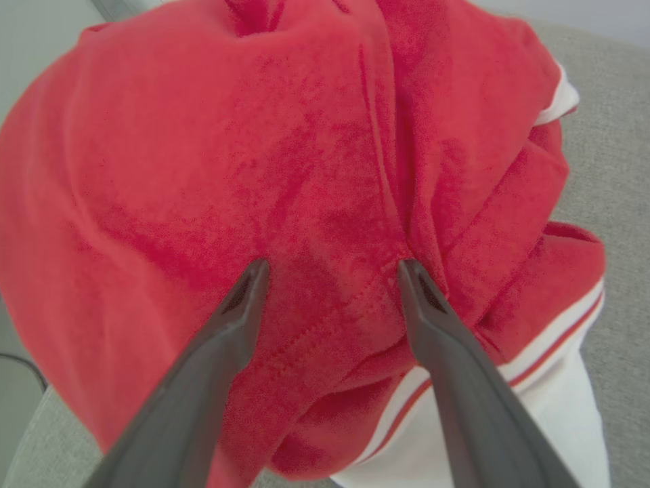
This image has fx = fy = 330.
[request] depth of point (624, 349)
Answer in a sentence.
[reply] It's about 111 millimeters away.
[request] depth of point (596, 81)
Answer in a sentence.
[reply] It's about 160 millimeters away.
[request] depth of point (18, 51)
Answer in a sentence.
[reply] It's about 443 millimeters away.
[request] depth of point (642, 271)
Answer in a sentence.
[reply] It's about 119 millimeters away.
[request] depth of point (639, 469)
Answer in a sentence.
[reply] It's about 98 millimeters away.
